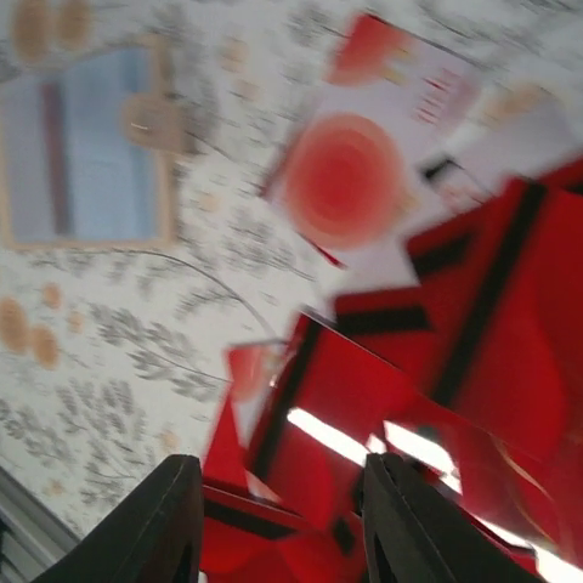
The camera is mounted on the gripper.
### Tell me how far the end effector's fingertips are from the card holder at (85, 120).
about 260 millimetres

